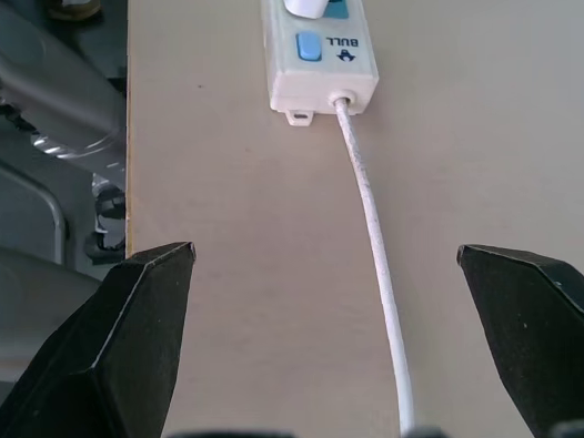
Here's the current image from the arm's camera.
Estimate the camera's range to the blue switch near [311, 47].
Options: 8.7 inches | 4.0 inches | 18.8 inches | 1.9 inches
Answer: 8.7 inches
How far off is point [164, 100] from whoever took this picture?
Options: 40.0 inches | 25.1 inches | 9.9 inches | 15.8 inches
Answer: 9.9 inches
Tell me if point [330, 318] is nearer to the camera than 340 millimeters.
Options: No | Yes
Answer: Yes
